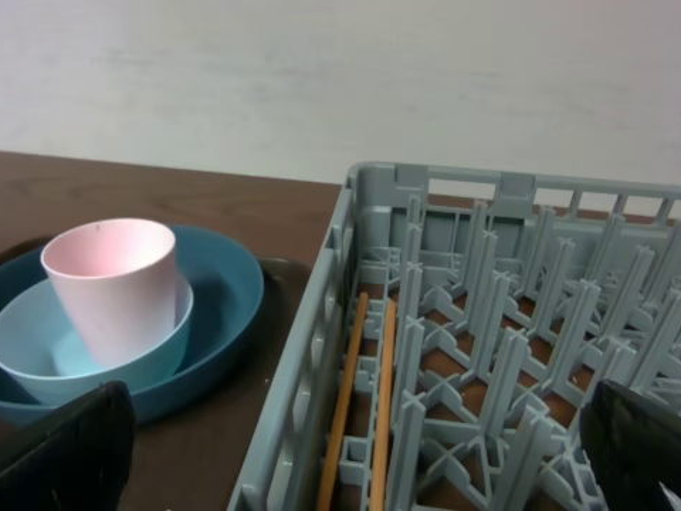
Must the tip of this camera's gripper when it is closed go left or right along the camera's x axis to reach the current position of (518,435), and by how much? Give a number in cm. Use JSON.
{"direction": "right", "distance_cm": 7.6}

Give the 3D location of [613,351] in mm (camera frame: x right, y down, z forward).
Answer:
(183, 64, 302)

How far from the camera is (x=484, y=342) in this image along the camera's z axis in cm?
30.5

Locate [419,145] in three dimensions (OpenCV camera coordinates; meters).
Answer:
(0.099, -0.138, 0.577)

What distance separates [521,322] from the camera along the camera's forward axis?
14.29 inches

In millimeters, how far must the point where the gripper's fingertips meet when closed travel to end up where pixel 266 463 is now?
81

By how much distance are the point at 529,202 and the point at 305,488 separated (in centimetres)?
31.1

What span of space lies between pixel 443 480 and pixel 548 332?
0.519 ft

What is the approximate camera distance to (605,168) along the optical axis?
1.797 ft

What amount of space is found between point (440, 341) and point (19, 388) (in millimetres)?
277

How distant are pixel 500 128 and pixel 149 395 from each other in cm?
47.6

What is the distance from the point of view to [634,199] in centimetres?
55.6

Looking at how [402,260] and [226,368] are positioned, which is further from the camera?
[402,260]

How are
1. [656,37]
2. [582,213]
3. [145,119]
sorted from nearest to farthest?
1. [656,37]
2. [582,213]
3. [145,119]

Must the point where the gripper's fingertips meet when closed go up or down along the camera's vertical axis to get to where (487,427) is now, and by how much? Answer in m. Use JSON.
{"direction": "down", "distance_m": 0.066}

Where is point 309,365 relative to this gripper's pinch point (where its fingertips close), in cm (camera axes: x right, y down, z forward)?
(-1.7, 1.8, 12.6)

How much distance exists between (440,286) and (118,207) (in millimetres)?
386

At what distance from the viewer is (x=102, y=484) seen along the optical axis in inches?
3.40

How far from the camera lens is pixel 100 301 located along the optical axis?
27.0 cm

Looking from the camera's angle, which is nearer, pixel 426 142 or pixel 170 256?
pixel 170 256

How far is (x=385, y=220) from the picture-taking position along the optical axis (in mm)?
432

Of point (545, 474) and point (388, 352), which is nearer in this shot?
point (545, 474)

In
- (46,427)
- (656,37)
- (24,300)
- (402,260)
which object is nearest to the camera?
(46,427)

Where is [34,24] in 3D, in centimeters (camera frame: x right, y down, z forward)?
(-39.1, -29.5, 59.2)

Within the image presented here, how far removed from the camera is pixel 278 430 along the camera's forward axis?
0.566 ft

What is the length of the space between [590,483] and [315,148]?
0.477 meters

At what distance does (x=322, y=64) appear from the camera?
1.804 ft
